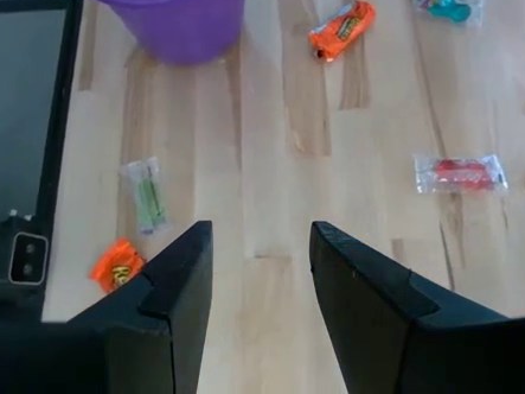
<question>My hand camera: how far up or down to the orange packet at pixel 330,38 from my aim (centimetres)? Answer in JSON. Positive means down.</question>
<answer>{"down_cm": -5.3}</answer>
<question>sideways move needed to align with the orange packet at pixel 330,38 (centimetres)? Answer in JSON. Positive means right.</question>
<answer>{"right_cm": 8.4}</answer>
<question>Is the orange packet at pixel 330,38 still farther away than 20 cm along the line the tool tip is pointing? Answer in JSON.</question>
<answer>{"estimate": true}</answer>
